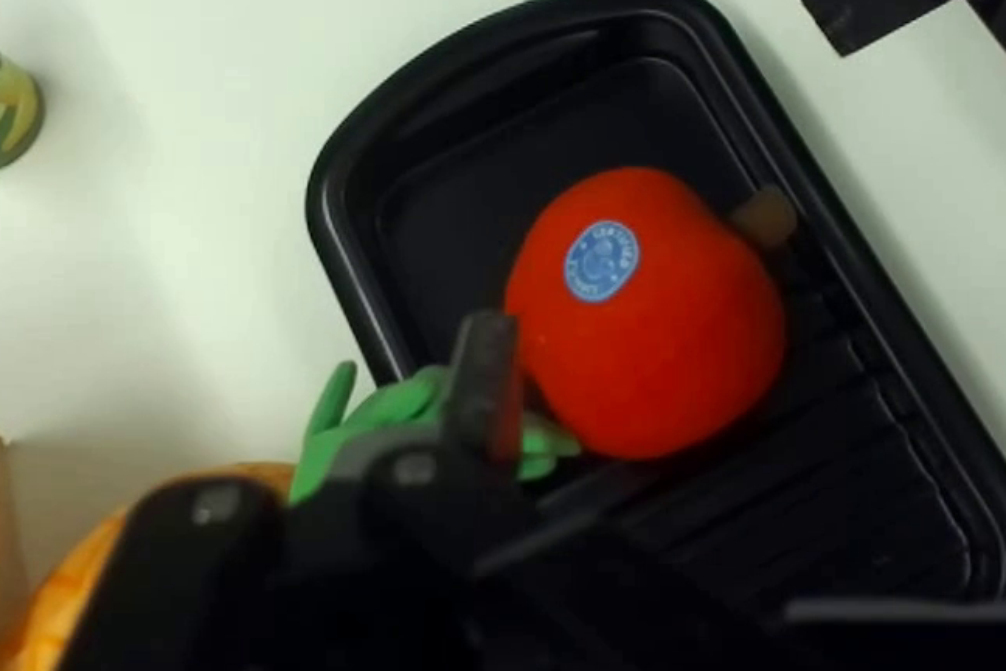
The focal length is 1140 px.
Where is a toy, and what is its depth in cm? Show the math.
Location: (641, 291)
Edges: (559, 195), (722, 428)
Apparent size = sqrt((722 - 559)^2 + (428 - 195)^2) = 284 px
Real size ≈ 7.9 cm
Distance from the camera = focal length * real size / apparent size = 1140 * 7.9 / 284 = 31.7 cm
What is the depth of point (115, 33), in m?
0.426
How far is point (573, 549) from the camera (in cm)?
9.5
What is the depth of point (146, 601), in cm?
9.5
